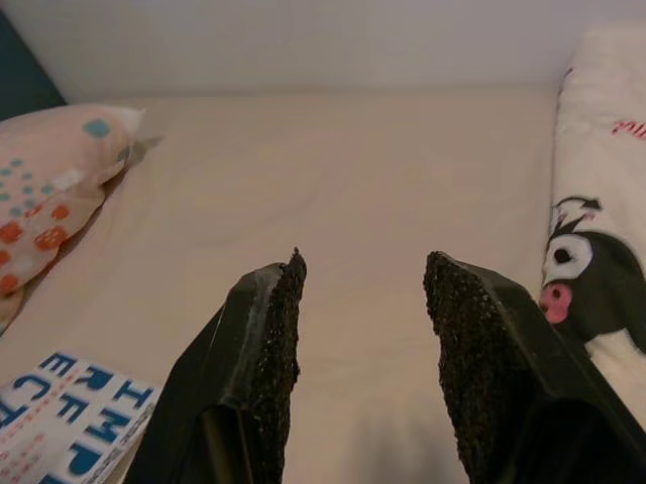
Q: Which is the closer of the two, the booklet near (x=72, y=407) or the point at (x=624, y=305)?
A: point at (x=624, y=305)
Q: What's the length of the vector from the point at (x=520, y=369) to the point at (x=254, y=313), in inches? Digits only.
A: 1.7
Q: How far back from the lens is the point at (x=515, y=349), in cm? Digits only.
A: 6.3
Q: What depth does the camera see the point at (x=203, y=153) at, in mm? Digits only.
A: 811
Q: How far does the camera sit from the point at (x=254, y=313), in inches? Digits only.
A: 2.9
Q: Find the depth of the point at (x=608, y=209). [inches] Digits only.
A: 17.3
